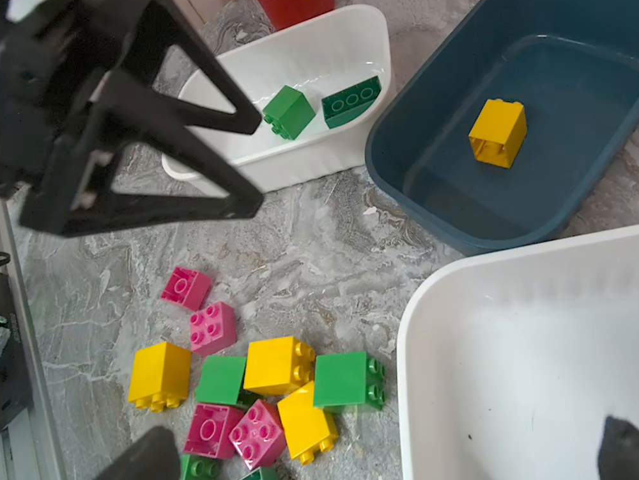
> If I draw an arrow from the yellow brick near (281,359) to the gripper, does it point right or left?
Right.
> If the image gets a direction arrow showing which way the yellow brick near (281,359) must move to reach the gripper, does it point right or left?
Right.
